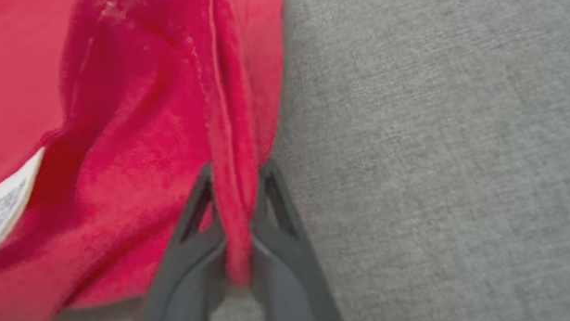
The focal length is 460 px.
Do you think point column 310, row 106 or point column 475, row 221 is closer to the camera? Point column 475, row 221
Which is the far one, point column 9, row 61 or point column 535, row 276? Point column 9, row 61
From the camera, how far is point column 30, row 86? 19.3 centimeters
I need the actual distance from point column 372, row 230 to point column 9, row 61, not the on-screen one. 19.0 centimeters
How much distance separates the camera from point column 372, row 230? 13.1 centimeters
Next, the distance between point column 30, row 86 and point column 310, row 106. 13.0 centimeters
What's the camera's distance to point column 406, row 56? 15.3 centimeters
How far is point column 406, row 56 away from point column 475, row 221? 5.8 centimeters
